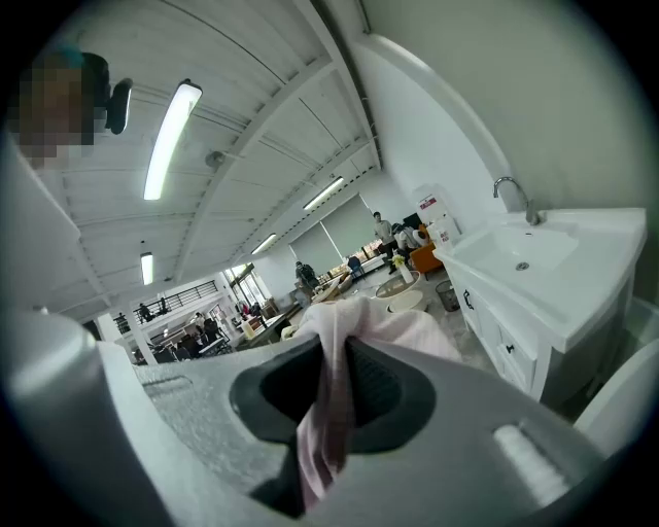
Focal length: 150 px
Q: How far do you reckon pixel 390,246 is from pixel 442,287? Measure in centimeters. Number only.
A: 259.9
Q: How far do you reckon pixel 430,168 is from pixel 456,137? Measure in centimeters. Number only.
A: 78.4
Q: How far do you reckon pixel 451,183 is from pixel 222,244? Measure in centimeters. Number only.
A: 476.2
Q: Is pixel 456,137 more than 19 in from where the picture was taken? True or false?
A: True
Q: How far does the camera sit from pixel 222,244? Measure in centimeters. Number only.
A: 364.1
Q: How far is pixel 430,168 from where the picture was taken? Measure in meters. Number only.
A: 1.416
